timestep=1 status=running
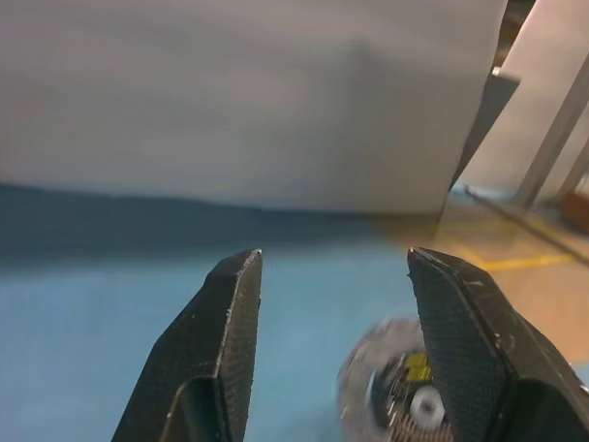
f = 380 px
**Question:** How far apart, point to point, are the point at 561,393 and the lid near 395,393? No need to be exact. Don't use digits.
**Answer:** one hundred fifty-six millimetres

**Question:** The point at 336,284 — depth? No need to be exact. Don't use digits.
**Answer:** four hundred twenty-nine millimetres

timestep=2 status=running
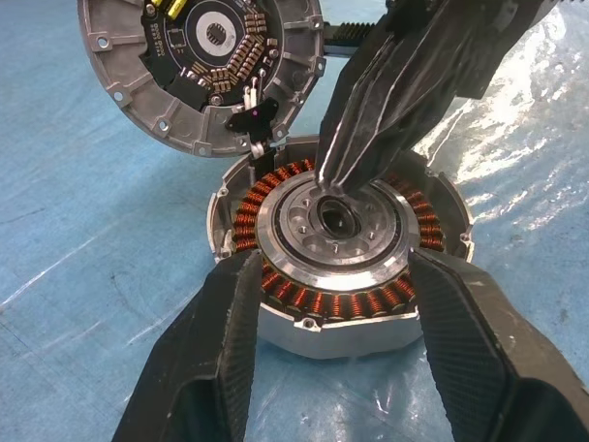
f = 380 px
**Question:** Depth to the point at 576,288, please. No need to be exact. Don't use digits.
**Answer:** one hundred sixty millimetres

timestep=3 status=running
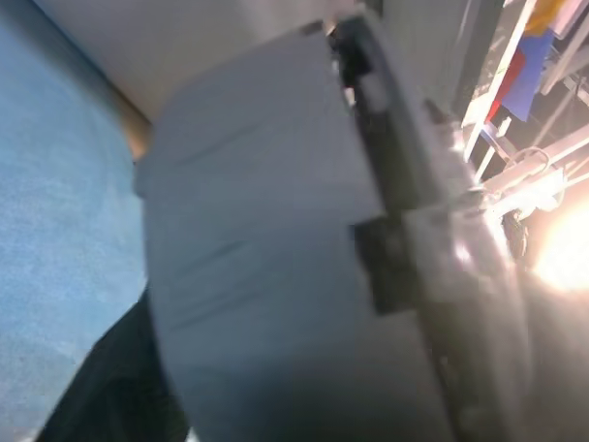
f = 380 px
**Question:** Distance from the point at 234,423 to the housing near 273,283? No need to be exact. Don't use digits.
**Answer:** twenty-four millimetres

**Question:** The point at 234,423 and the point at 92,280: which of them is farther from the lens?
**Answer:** the point at 92,280

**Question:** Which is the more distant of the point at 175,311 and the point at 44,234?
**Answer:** the point at 44,234

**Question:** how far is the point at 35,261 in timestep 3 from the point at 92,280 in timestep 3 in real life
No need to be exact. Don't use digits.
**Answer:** forty-seven millimetres

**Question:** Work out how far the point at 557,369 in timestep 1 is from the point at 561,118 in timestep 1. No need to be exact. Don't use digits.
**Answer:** nine hundred ninety-five millimetres

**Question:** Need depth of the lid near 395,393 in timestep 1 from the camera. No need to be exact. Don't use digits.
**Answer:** one hundred ninety-eight millimetres

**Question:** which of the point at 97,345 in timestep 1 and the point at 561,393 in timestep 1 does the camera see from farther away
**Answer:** the point at 97,345 in timestep 1

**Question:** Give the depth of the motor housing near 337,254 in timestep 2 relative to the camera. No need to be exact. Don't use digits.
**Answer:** one hundred thirty-one millimetres

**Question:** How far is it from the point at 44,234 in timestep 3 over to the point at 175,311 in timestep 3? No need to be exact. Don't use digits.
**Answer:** two hundred nineteen millimetres

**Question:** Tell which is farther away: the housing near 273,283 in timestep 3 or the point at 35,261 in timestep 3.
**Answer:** the point at 35,261 in timestep 3

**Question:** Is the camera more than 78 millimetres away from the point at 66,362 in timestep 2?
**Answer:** yes

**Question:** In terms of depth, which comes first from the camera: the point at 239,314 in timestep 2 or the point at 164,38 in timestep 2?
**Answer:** the point at 239,314 in timestep 2

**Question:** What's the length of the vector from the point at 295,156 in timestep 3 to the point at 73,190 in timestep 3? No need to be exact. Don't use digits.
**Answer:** two hundred ninety-four millimetres

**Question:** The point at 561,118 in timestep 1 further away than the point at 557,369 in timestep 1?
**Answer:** yes

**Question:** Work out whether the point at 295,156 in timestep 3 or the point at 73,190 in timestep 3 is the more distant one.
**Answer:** the point at 73,190 in timestep 3

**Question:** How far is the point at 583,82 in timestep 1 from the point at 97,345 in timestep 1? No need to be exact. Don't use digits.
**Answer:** one thousand forty-two millimetres

